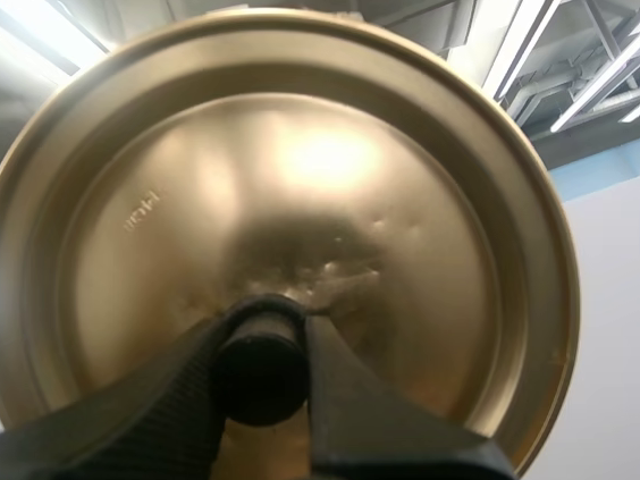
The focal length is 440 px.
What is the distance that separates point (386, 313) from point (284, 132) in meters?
0.06

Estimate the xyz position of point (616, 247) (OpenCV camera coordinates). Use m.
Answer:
(0.304, 0.008, 0.447)

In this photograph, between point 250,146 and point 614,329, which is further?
point 614,329

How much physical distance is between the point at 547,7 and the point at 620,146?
323.2cm

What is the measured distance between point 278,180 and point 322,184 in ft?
0.04

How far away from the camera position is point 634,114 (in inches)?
169.79

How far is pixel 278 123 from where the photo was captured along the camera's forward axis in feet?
0.43

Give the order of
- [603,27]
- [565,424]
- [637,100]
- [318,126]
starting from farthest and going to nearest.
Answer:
[637,100], [603,27], [565,424], [318,126]

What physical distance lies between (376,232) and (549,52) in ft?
13.72

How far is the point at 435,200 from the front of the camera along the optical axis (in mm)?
134

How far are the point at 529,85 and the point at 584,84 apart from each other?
48.6cm

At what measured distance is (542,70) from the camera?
154.08 inches

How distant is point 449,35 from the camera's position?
2.52 m

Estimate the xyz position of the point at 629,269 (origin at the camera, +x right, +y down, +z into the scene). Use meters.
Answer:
(0.312, 0.030, 0.441)

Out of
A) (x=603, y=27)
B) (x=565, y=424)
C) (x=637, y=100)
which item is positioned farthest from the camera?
(x=637, y=100)

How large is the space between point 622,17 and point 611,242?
402.7 centimetres

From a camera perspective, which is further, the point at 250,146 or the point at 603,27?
the point at 603,27

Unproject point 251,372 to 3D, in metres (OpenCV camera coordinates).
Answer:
(-0.017, 0.032, 0.107)

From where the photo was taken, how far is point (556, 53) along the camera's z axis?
362.6 centimetres

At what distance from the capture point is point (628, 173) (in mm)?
4455

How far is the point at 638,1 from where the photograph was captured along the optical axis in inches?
128.53

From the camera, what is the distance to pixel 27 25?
4.168 ft

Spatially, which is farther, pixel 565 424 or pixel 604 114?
pixel 604 114
